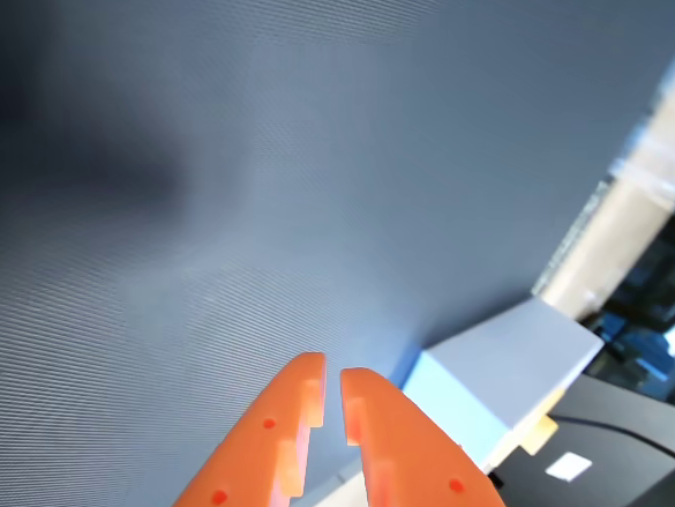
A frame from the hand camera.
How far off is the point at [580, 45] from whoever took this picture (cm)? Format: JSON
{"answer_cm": 24.0}

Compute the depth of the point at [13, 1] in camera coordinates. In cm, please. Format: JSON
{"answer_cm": 8.3}

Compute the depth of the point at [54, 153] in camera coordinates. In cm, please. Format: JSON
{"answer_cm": 10.2}

